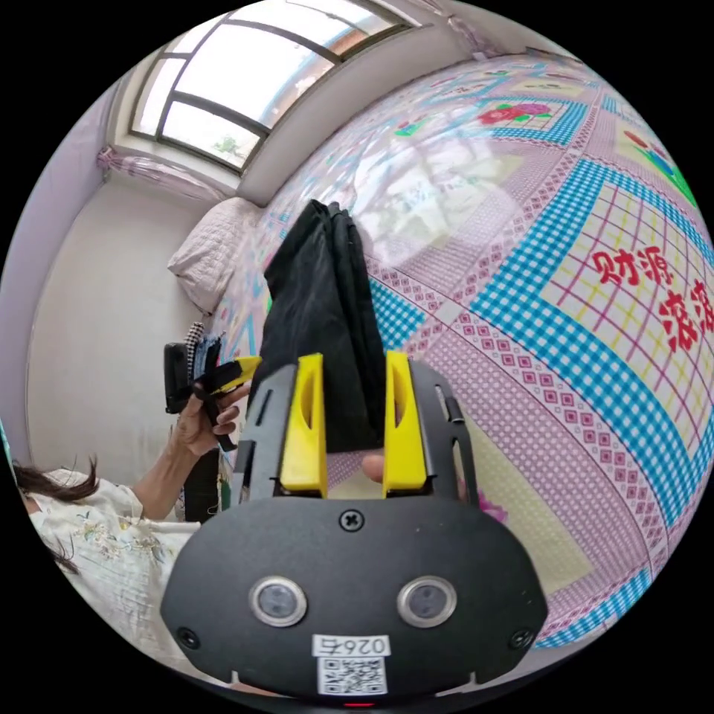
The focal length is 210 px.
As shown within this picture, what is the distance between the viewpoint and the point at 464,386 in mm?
120

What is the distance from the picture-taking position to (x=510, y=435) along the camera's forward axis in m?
0.09

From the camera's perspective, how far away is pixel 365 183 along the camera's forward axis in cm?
27.9

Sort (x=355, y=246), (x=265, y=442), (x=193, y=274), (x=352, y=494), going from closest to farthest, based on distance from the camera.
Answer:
(x=265, y=442) → (x=352, y=494) → (x=355, y=246) → (x=193, y=274)

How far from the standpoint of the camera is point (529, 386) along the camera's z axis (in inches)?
3.62

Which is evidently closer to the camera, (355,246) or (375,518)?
(375,518)

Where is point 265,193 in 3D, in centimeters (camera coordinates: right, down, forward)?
(-63.6, -116.5, 108.4)

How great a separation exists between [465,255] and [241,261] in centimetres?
124.7

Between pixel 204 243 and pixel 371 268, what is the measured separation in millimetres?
1441

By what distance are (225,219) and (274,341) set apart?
1.45 m

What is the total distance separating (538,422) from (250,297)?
0.67 metres

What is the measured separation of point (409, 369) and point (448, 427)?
37 millimetres

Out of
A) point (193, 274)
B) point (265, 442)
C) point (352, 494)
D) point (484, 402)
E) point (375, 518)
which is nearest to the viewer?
point (375, 518)

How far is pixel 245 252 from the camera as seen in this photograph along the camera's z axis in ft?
3.32

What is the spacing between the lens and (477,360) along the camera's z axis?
0.385ft

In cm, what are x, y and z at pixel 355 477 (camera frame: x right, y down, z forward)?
(-0.2, 9.5, 16.0)

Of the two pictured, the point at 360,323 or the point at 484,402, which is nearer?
the point at 484,402

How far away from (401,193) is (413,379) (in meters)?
0.24

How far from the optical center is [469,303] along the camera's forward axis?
128mm

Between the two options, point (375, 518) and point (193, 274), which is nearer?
point (375, 518)

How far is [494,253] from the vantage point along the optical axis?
0.12 metres

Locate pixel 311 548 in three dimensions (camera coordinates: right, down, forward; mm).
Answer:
(-11, 45, 39)

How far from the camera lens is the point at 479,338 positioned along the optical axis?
0.12 meters
